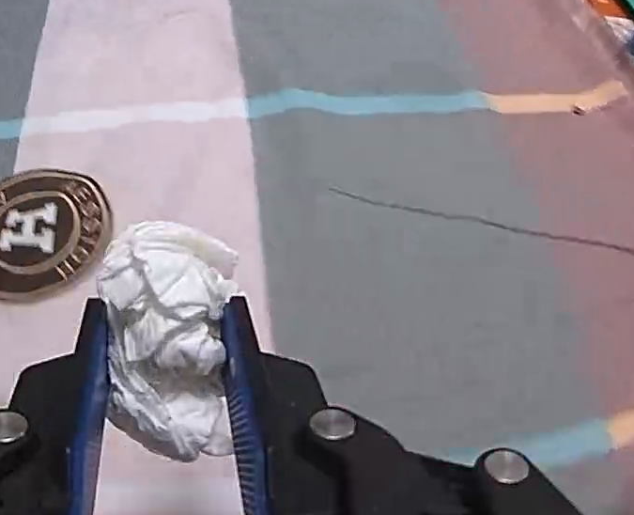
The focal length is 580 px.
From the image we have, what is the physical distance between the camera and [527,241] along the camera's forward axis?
0.974ft

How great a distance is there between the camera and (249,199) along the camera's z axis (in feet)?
0.952

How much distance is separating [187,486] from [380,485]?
0.169 m

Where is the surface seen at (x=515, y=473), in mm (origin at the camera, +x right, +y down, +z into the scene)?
(28, 29, 72)

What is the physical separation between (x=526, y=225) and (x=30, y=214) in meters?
0.261

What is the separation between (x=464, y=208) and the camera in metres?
0.303

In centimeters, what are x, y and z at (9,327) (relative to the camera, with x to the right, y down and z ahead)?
(-13.7, 3.6, 23.6)

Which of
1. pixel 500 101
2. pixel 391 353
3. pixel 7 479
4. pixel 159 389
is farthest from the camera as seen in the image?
pixel 500 101

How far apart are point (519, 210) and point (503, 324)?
7.0 cm

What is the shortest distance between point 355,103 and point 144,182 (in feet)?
0.435

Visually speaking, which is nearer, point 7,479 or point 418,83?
point 7,479

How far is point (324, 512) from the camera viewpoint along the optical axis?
6.9cm

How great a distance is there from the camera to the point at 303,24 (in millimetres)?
368

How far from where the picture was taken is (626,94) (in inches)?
14.17

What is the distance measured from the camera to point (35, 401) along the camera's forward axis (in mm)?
79

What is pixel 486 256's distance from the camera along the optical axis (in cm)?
29.0

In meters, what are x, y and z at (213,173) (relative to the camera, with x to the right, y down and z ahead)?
(-0.054, -0.044, 0.296)

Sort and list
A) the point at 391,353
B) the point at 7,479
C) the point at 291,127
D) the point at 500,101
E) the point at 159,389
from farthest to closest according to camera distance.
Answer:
the point at 500,101
the point at 291,127
the point at 391,353
the point at 159,389
the point at 7,479

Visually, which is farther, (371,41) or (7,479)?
(371,41)

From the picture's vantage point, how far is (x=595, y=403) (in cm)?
25.4

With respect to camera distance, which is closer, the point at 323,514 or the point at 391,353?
the point at 323,514

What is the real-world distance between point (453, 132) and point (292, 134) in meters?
0.097

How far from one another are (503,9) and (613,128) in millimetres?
130
